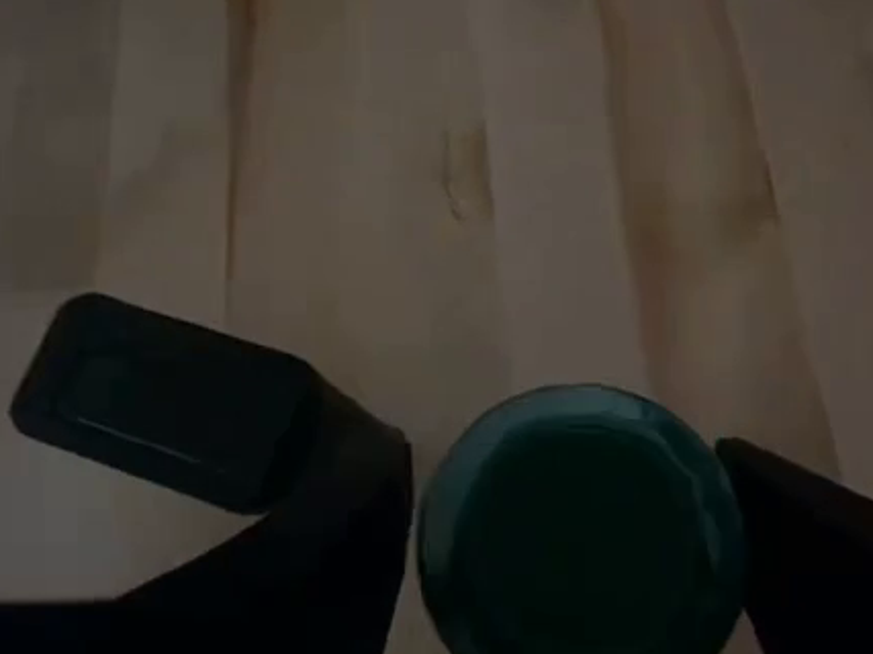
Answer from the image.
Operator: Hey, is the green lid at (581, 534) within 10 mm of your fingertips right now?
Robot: no
